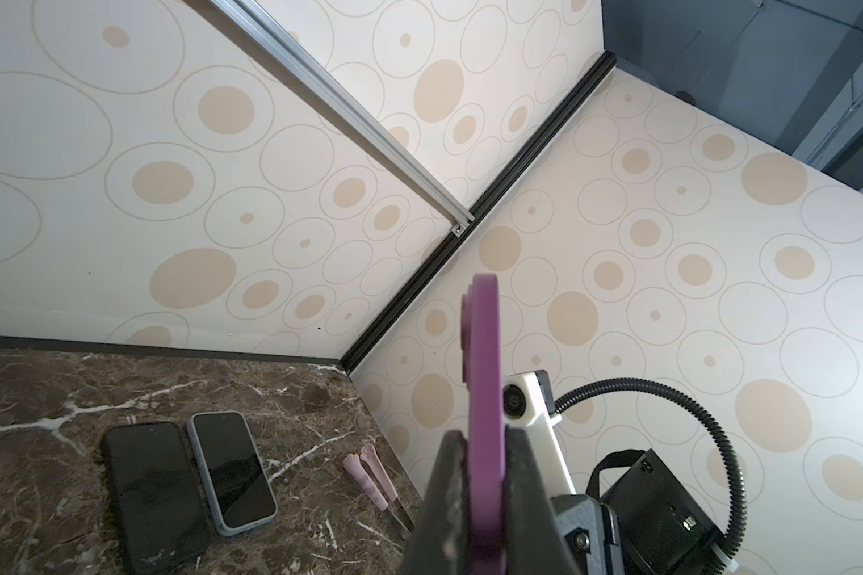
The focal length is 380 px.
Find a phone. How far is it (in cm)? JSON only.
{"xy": [230, 467], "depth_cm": 47.1}
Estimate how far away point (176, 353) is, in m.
0.553
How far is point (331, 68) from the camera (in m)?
0.501
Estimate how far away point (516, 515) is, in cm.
6.6
